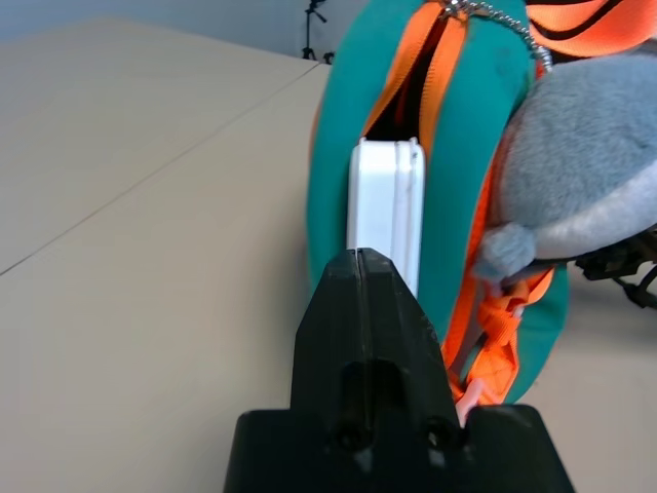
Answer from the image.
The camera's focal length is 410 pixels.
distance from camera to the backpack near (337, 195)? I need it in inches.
Around 7.8 inches.
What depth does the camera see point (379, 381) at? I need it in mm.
Approximately 74 millimetres.
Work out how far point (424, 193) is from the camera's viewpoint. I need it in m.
Its depth is about 0.181 metres.
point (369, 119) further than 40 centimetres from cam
No.
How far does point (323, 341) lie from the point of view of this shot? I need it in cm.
8.6 centimetres, roughly.
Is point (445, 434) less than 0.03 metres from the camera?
No.
